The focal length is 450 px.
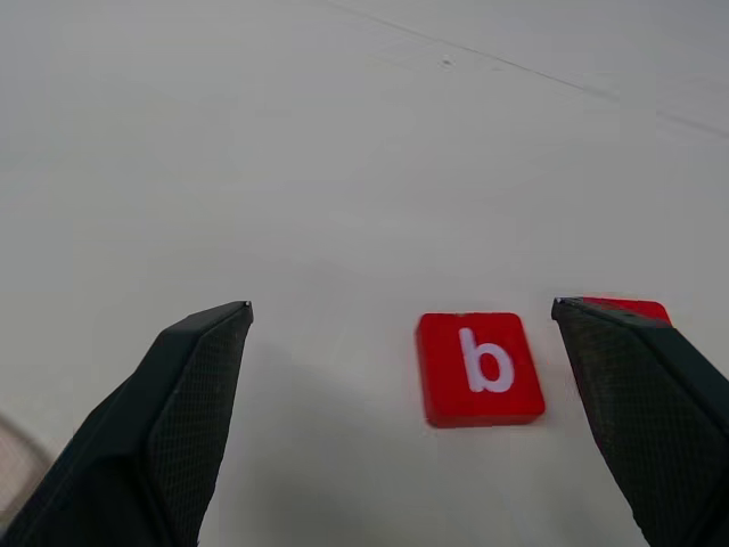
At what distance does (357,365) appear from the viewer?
0.433ft

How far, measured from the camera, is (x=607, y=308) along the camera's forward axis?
8.8cm

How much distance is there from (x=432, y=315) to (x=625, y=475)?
6.4cm

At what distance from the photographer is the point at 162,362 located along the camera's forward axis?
0.221 ft

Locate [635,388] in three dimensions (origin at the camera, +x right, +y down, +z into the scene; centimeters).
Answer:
(4.5, 1.9, 7.2)

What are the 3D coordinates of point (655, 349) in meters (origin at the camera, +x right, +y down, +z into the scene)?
(0.046, 0.012, 0.069)

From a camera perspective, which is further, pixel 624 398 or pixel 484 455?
pixel 484 455

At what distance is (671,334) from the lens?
7.3cm

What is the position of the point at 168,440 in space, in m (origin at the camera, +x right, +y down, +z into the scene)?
(-0.026, 0.023, 0.061)

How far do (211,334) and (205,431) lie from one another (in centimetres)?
1.6

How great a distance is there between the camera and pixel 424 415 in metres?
0.124

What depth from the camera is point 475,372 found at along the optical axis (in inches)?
4.76

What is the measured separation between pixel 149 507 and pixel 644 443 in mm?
73

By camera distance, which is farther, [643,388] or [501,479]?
[501,479]

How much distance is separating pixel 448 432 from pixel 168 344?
8.1 cm

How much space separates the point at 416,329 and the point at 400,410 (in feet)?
0.081

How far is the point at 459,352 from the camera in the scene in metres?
0.124

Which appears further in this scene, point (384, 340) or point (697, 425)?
point (384, 340)

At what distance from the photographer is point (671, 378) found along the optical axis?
65mm

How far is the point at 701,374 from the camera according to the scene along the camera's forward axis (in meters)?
0.064
